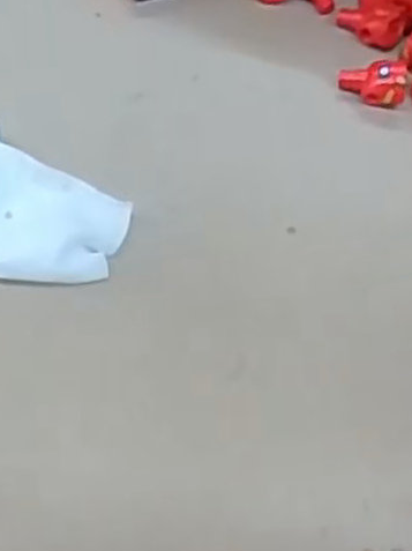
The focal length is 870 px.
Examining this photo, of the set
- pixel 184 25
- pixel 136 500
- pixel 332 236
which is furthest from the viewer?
pixel 184 25

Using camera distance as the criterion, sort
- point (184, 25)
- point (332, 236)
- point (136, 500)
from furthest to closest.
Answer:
point (184, 25)
point (332, 236)
point (136, 500)

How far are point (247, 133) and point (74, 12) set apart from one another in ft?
0.302

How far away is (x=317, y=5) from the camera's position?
1.247 ft

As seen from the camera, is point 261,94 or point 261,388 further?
point 261,94

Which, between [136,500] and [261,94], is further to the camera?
[261,94]

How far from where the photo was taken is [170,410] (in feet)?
0.975

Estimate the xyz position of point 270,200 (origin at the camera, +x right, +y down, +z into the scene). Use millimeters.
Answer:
(24, -28, 336)

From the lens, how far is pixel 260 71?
0.364 metres

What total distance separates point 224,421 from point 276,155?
10.9cm

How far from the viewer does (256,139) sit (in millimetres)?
349

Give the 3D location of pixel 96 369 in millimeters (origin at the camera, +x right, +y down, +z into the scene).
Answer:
(-38, 32, 299)

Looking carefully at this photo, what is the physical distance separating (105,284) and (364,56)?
0.482ft

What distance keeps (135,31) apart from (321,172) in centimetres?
9.7

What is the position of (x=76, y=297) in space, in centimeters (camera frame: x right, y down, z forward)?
(-4.6, 0.8, 31.0)

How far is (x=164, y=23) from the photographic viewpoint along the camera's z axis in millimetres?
372

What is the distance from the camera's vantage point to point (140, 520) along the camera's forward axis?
0.281 meters

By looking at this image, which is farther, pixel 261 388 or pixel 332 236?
pixel 332 236

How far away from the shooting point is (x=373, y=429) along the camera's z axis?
29.7 centimetres

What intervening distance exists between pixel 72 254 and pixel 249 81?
107 mm

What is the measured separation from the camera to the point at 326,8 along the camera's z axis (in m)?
0.380

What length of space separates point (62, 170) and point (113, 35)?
71 millimetres

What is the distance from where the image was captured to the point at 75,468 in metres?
0.285
